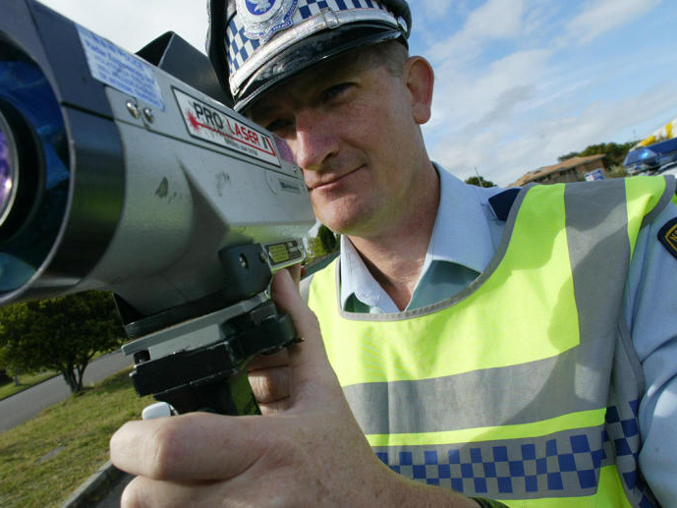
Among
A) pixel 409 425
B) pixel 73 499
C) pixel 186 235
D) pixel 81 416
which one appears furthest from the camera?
pixel 81 416

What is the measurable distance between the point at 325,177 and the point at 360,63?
0.38m

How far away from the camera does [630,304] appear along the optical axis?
1287 mm

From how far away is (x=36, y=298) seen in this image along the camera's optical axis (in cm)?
66

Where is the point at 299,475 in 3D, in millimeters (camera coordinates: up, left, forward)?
(-325, 59, 674)

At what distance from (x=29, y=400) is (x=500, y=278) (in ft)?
75.2

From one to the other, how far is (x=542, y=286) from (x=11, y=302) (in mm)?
1309

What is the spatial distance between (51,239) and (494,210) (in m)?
1.43

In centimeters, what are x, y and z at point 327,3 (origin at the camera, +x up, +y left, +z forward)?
(75, 3, 137)

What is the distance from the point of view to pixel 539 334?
4.41 feet

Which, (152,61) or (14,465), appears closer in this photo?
(152,61)

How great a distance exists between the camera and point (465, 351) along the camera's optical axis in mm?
1397

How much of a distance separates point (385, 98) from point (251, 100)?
1.47 feet

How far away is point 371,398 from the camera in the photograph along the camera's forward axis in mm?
1504

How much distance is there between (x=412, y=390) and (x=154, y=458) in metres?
0.98

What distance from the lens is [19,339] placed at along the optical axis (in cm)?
1414

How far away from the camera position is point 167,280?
2.96 ft

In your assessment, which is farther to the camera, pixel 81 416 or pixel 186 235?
pixel 81 416

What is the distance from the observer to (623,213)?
4.44 feet

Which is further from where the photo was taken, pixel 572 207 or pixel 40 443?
pixel 40 443

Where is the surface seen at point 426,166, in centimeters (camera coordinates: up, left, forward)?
(33, -33, 175)

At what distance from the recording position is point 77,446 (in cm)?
756

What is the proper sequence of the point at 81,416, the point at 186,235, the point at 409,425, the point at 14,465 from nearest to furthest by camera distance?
1. the point at 186,235
2. the point at 409,425
3. the point at 14,465
4. the point at 81,416
